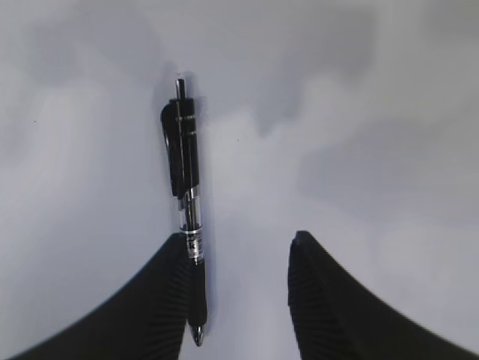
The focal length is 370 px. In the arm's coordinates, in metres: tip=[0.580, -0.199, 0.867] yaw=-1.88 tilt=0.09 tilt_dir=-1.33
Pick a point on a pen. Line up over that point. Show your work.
Pen: at (188, 181)
Spot straight below the gripper: (224, 163)
Gap right in the picture ≈ -0.018 m
Gap up in the picture ≈ -0.005 m
Picture right, in the arm's axes = (cos(yaw), sin(yaw)) = (cos(-1.88), sin(-1.88)) = (-0.304, -0.953)
Picture up, in the arm's axes = (-sin(yaw), cos(yaw)) = (0.953, -0.304)
Move = gap right × picture right + gap up × picture up = -0.018 × (-0.304, -0.953) + (-0.005) × (0.953, -0.304) = (0.001, 0.019) m
Target = tip + move = (0.580, -0.199) + (0.001, 0.019) = (0.581, -0.180) m
Length of the move = √(0.001² + 0.019²) = 0.019 m
Lined up before the move (within 0.02 m)? 0.019 < 0.02, so yes
